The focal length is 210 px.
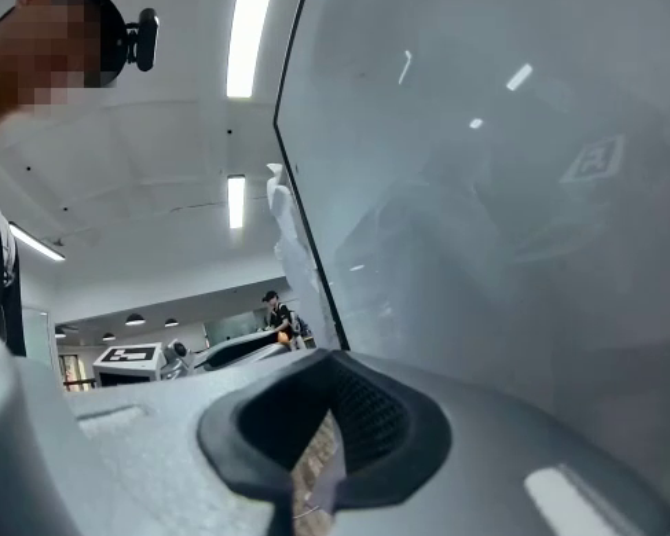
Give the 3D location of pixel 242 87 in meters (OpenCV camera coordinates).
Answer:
(-0.697, -1.339, 1.130)

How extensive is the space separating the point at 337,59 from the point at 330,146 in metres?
0.114

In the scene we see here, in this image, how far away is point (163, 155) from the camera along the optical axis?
219.8 cm

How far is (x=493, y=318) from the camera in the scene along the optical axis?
0.426 ft

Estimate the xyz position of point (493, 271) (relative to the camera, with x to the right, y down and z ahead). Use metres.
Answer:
(0.110, 0.005, 0.125)

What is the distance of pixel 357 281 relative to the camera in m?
0.278

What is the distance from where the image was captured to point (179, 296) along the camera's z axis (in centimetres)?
378.6

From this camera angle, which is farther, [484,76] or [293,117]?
[293,117]

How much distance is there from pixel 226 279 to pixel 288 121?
4.519 m

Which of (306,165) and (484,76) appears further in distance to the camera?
(306,165)

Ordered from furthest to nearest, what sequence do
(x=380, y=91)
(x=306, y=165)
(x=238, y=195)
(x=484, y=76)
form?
(x=238, y=195)
(x=306, y=165)
(x=380, y=91)
(x=484, y=76)

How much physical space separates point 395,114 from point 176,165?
364.0 cm

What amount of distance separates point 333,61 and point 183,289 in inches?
193.78

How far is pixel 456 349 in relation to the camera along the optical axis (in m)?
0.155

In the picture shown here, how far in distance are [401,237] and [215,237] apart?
4923 millimetres

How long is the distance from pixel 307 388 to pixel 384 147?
0.195 metres

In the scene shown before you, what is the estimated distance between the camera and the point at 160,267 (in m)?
3.616

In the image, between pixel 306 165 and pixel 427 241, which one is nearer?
pixel 427 241

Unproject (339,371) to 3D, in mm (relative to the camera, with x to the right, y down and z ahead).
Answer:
(2, 52, 100)

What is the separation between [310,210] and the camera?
373 millimetres

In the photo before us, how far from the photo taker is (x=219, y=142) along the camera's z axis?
240.4 cm

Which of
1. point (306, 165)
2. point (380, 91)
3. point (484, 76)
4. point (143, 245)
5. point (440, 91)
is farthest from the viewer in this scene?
point (143, 245)

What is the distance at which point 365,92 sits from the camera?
6.49 inches
